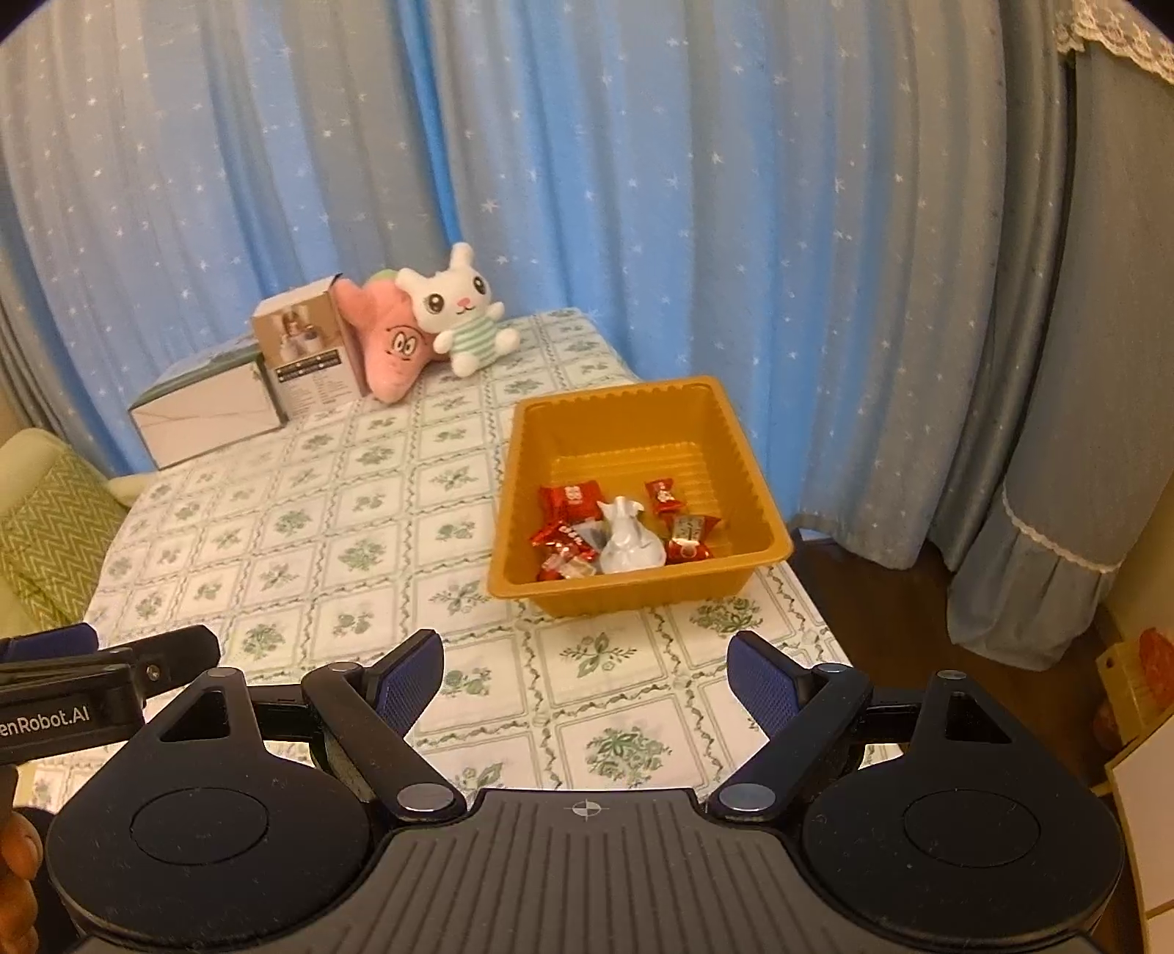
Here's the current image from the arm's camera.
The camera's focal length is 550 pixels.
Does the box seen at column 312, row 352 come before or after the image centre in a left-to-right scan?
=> before
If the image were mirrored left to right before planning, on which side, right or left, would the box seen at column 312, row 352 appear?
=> right
